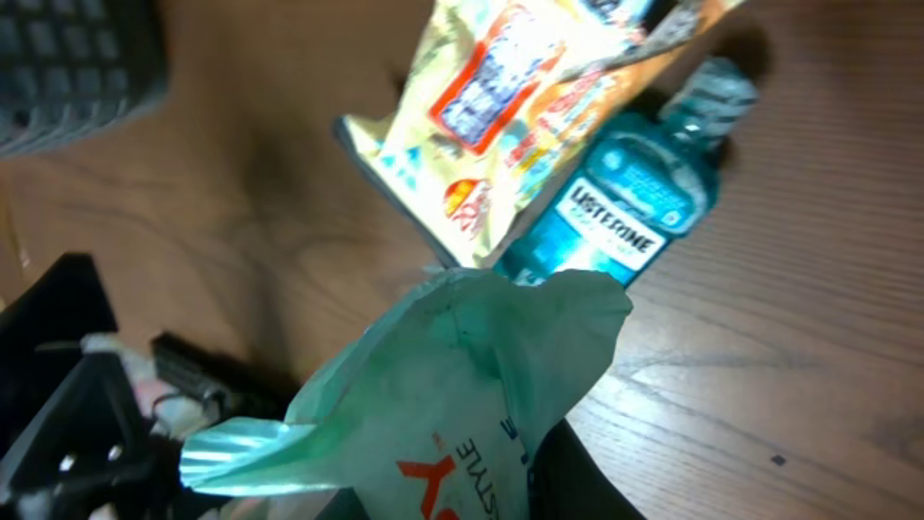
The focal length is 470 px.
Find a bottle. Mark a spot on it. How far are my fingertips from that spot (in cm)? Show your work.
Where the fingertips would meet: pixel (456, 430), depth ≈ 9.5 cm
Bottle: pixel (637, 195), depth ≈ 24.4 cm
Forward = object depth − fingertip depth = 24.4 − 9.5 = 14.9 cm
Right of the fingertips ≈ 9.4 cm
Down from the fingertips ≈ -6.7 cm
Distance = √(forward² + right² + down²) = √(14.9² + 9.4² + (-6.7)²) = 18.8 cm
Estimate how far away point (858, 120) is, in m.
0.222
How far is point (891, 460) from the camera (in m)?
0.258
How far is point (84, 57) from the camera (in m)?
0.372
